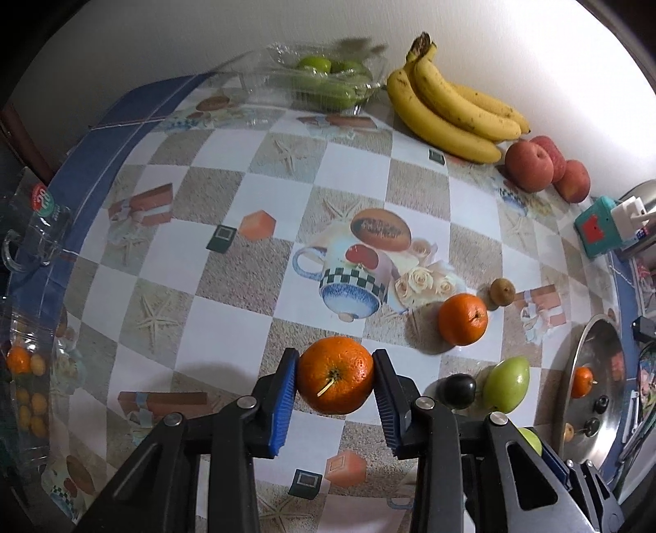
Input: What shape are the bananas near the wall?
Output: They are long and curved.
Input: Camera-to-spot at pixel (383, 155) range?
Output: Close to 23.3 cm.
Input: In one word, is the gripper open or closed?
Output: Open
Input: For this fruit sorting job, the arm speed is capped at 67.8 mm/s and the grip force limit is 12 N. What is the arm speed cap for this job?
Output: 67.8 mm/s
Input: Give the 3D distance separating the orange at (335, 374) and the spot at pixel (383, 155).
Output: Estimated: 22.6 cm.
Input: Please report the distance between the lens and the spot at pixel (280, 207).
Output: Roughly 20.4 cm.
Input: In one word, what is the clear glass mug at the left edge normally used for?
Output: Drinking
Input: Check if the orange at (335, 374) is closer to camera than the spot at pixel (165, 263).
Output: yes
